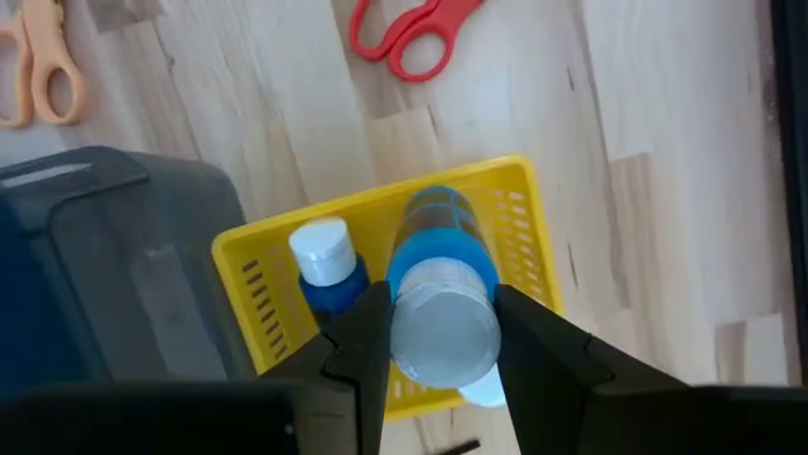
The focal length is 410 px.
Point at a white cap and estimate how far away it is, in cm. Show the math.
Position in the image: (321, 245)
Opposite edges: (313, 220), (333, 283)
Apparent size = √((333 - 313)² + (283 - 220)²) = 66 px
Real size ≈ 3.0 cm
Distance = focal length × real size / apparent size = 410 × 3.0 / 66 = 18.6 cm
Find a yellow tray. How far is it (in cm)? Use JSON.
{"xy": [254, 258], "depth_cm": 21.7}
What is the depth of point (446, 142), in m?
0.237
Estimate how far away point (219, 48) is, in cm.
23.0
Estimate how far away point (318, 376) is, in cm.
6.0
